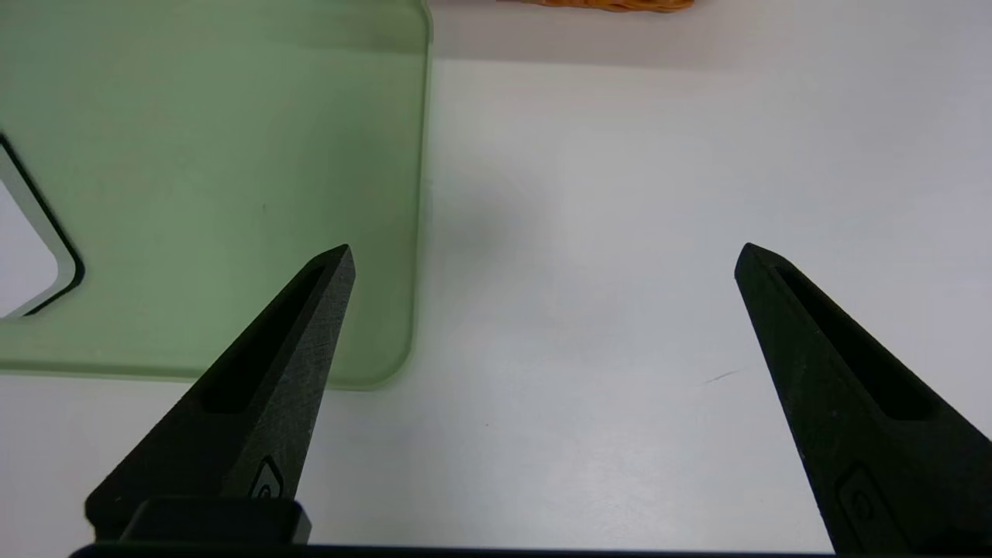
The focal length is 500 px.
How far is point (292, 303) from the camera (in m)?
0.097
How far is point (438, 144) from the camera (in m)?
0.339
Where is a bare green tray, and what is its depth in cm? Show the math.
Position in the image: (211, 118)
Endpoints: (41, 194), (419, 194)
Apparent size = 419 - 41 = 378 px
Physical size: about 25.5 cm
Distance = focal length * physical size / apparent size = 500 * 25.5 / 378 = 33.7 cm
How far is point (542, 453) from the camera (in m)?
0.321
